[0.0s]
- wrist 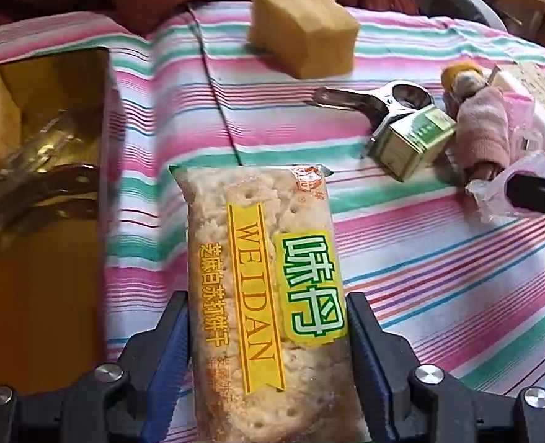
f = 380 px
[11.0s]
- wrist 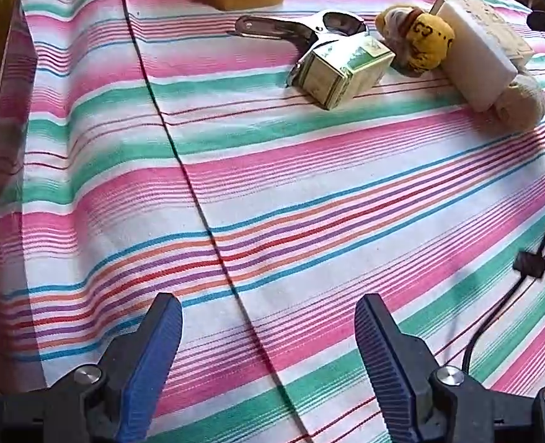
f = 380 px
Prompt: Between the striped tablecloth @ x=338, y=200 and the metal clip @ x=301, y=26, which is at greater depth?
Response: The metal clip lies farther out.

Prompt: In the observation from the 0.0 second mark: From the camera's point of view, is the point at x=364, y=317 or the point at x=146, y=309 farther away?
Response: the point at x=146, y=309

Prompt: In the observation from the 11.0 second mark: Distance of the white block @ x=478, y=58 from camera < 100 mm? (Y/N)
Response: N.

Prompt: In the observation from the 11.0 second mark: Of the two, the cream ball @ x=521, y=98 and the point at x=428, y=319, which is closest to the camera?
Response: The point at x=428, y=319, by the look of it.

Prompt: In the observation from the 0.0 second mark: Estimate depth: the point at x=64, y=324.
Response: About 171 mm from the camera.

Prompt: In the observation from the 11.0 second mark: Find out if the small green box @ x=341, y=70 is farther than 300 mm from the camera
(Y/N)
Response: N.

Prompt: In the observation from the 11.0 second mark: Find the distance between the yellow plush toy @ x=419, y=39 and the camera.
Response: The depth is 270 mm.

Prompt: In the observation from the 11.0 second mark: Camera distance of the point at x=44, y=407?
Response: The camera is 63 mm from the point at x=44, y=407.

